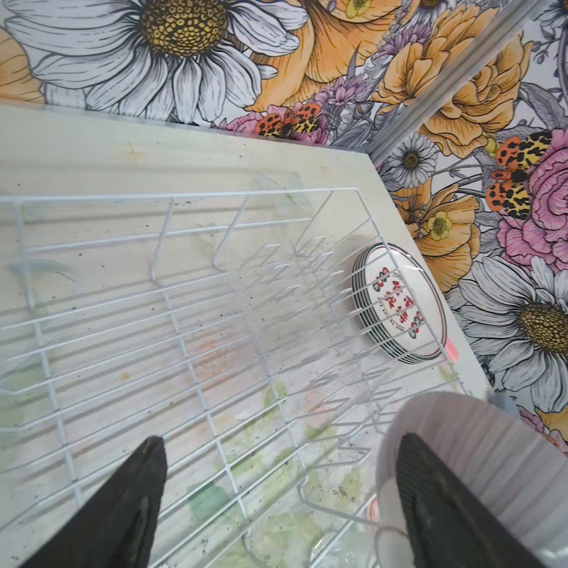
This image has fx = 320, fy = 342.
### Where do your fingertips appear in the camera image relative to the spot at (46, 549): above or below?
Above.

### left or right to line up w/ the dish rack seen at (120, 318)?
Left.

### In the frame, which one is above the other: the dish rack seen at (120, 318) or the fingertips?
The dish rack seen at (120, 318).

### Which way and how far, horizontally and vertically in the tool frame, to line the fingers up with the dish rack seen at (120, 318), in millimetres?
163 millimetres left; 97 millimetres down.

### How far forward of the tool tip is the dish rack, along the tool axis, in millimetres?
213 millimetres.

